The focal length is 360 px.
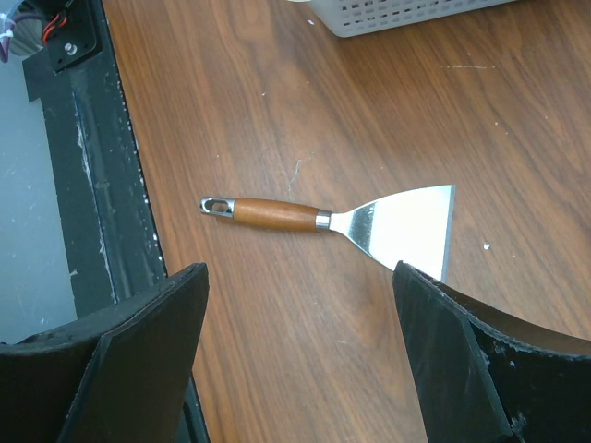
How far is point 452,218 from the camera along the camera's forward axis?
30.1 centimetres

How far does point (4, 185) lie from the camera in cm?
44.1

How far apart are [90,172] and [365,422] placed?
385 millimetres

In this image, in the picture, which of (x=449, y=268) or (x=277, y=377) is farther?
(x=277, y=377)

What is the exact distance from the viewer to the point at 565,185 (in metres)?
0.282

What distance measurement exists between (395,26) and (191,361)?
1.100ft

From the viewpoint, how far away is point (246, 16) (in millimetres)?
393

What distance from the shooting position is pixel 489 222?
11.55 inches

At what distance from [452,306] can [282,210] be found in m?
0.238

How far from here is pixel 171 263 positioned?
36.7 cm

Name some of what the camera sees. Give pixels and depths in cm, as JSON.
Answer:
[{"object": "wooden-handled spatula", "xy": [277, 214], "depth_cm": 32.3}]

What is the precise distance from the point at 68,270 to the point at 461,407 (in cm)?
42.6

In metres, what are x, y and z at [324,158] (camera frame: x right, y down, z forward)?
(0.020, -0.065, 0.341)

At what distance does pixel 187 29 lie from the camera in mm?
412

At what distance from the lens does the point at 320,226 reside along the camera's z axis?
31.6 centimetres

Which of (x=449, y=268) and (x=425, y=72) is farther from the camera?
(x=425, y=72)

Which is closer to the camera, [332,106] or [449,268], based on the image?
[449,268]

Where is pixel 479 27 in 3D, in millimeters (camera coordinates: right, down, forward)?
(158, -179, 322)
